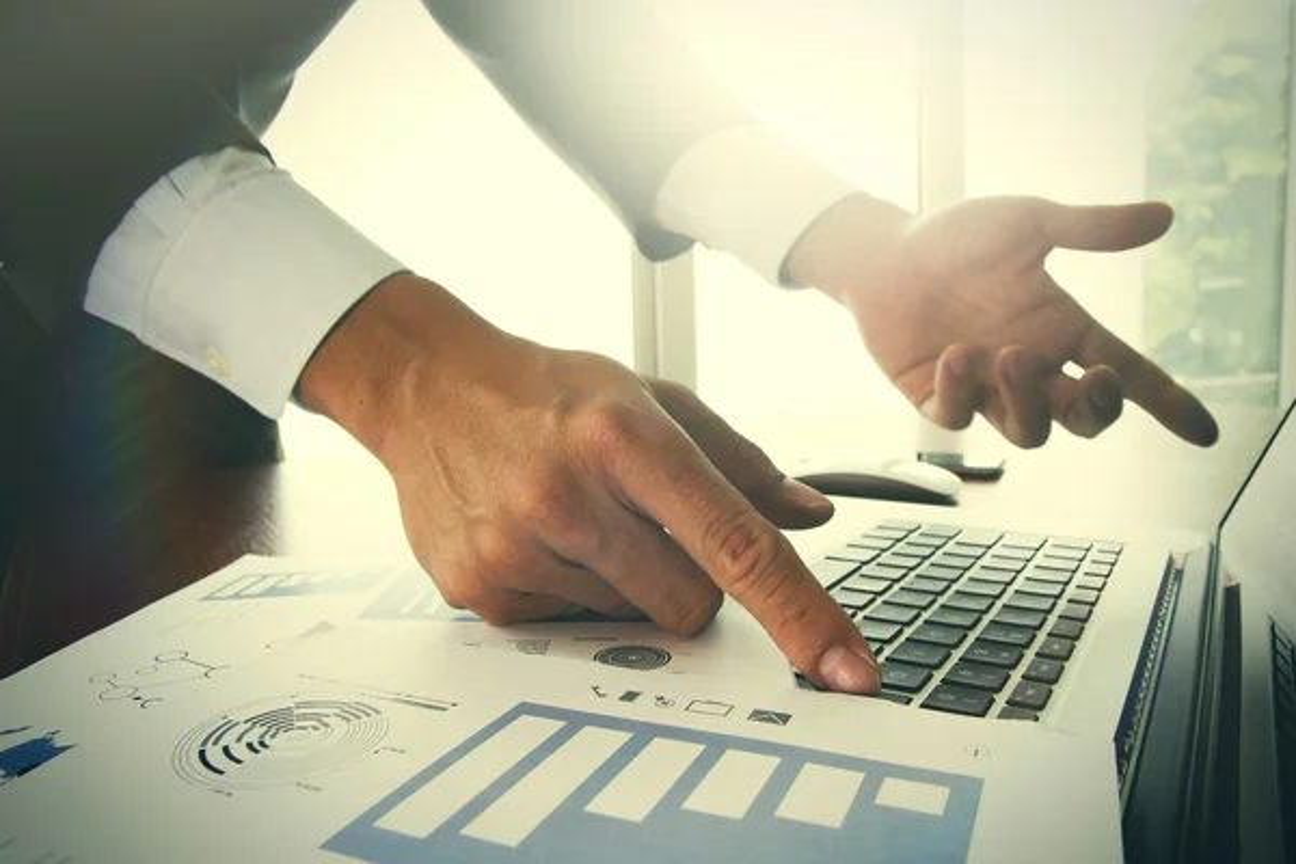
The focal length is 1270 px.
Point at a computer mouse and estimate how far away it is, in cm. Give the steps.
Pixel: (882, 480)
Opposite edges: (791, 471), (962, 487)
Apparent span = sqrt((962 - 791)^2 + (487 - 471)^2) = 172 px
Physical span: about 9.4 cm
Depth = focal length * physical span / apparent span = 1270 * 9.4 / 172 = 69.4 cm
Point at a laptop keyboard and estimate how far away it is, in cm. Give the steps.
Pixel: (970, 612)
Opposite edges: (832, 595), (1087, 621)
Apparent span = sqrt((1087 - 832)^2 + (621 - 595)^2) = 256 px
Physical span: about 8.6 cm
Depth = focal length * physical span / apparent span = 1270 * 8.6 / 256 = 42.7 cm
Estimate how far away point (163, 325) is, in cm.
49.1
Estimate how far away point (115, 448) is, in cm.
74.4
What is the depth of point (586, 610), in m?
0.436
